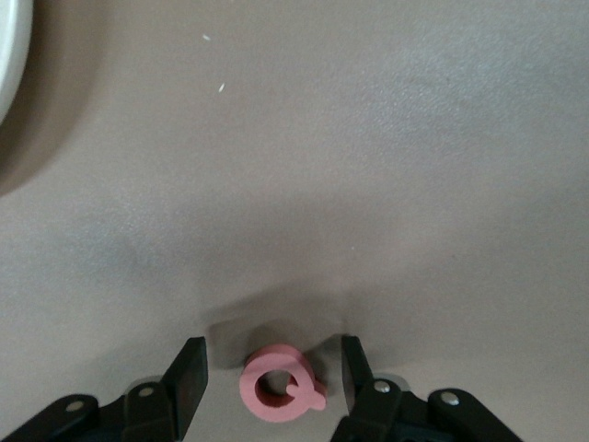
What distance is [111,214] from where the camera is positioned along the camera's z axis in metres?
0.155

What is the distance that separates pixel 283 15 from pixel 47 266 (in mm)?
150

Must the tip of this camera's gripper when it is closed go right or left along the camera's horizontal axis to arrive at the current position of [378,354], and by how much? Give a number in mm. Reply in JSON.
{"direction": "right", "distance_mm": 47}

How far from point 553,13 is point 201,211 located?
0.159 m

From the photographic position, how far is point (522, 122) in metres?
0.141

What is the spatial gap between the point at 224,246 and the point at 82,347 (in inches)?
3.33

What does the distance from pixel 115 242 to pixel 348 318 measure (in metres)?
0.108

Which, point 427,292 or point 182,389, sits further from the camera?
point 427,292

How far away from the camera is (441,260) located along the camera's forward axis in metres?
0.150

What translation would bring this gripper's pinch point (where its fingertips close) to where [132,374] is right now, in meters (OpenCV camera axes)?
(-0.066, 0.011, 0.002)

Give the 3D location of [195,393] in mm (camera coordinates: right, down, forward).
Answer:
(-40, 67, 139)

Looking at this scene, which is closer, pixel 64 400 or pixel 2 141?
pixel 64 400

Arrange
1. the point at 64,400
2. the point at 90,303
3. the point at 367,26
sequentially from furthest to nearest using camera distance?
the point at 90,303 → the point at 367,26 → the point at 64,400

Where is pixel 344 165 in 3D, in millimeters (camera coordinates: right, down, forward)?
(20, -24, 147)

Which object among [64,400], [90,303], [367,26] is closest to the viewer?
[64,400]

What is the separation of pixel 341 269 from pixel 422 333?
1.81 inches

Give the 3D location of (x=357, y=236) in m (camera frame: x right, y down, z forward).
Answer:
(0.026, 0.006, 0.151)

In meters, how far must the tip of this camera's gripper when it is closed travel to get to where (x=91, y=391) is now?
0.089

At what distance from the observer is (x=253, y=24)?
141mm

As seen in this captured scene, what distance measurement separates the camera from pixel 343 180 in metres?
0.148

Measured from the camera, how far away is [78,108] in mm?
149

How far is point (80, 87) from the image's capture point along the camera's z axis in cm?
14.8

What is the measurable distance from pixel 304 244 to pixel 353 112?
5.8 cm

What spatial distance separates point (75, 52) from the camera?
0.480 feet

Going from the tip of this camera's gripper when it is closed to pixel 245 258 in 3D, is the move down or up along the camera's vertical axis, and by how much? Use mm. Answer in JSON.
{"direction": "up", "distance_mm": 44}

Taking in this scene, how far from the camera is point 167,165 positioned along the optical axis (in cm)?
15.1

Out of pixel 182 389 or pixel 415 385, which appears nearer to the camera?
pixel 182 389
